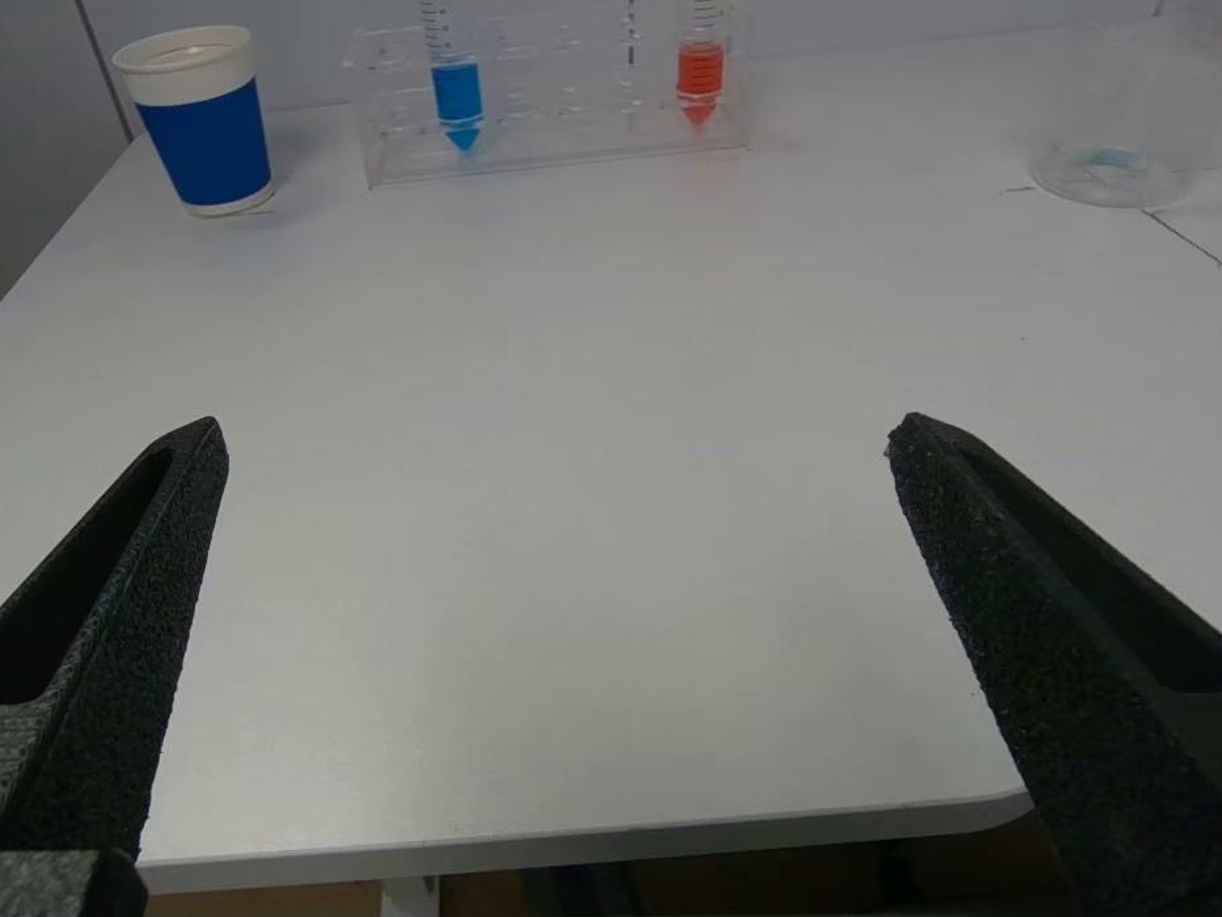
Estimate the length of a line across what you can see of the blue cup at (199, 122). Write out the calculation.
Real size: about 6.7 cm
Edge pixels: (147, 131), (262, 113)
Size in the image = sqrt((262 - 147)^2 + (131 - 113)^2) = 116 px
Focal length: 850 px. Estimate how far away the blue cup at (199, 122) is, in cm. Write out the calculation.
Distance = focal length * real size / size in the image = 850 * 6.7 / 116 = 49.1 cm
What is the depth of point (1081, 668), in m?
0.08
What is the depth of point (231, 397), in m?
0.38
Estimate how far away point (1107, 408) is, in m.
0.31
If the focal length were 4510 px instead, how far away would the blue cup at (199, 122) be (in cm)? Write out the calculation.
Distance = focal length * real size / size in the image = 4510 * 6.7 / 116 = 260.5 cm
